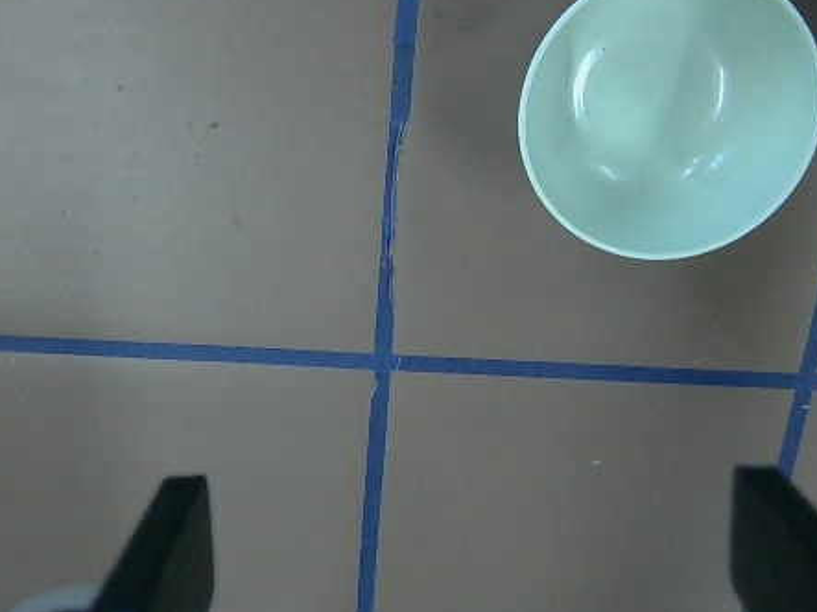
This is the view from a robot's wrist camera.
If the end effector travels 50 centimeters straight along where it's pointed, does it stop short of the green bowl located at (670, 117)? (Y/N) N.
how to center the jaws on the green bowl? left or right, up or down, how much 12.2 centimeters to the right, then 5.9 centimeters up.
